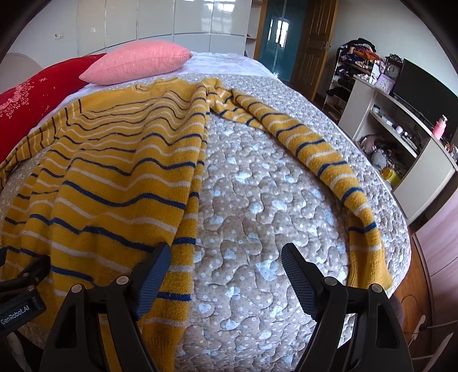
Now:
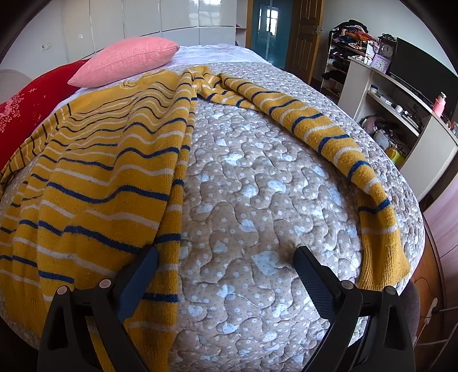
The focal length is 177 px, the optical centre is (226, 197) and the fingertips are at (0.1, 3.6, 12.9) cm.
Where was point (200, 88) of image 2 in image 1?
[213, 104]
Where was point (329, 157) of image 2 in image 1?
[326, 182]
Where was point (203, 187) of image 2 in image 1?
[215, 201]
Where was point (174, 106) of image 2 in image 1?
[190, 121]
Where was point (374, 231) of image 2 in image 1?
[361, 249]
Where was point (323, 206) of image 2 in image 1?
[317, 225]
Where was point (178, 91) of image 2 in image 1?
[194, 106]
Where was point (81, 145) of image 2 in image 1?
[95, 146]
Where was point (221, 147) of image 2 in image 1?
[232, 165]
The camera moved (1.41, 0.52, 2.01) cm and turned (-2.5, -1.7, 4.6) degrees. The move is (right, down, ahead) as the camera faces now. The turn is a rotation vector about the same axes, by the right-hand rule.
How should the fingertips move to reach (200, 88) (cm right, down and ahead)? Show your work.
Same point in image 1: (213, 104)
Lens distortion: too large to triangulate
Estimated depth ~ 23.0 cm
Right of the camera ~ -3.8 cm
Down from the camera ~ -16.5 cm
From the fingertips = (right, down, depth) - fingertips = (-3.8, -16.5, 23.0) - (0.1, 3.6, 12.9) = (-3.9, -20.1, 10.1) cm
Between the fingers? no
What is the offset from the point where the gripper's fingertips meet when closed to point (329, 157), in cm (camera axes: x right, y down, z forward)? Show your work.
Same point in image 1: (326, 182)
Lens distortion: too large to triangulate
Estimated depth ~ 14.6 cm
Right of the camera ~ 9.9 cm
Down from the camera ~ -3.8 cm
From the fingertips = (right, down, depth) - fingertips = (9.9, -3.8, 14.6) - (0.1, 3.6, 12.9) = (9.8, -7.4, 1.7) cm
Between the fingers? no
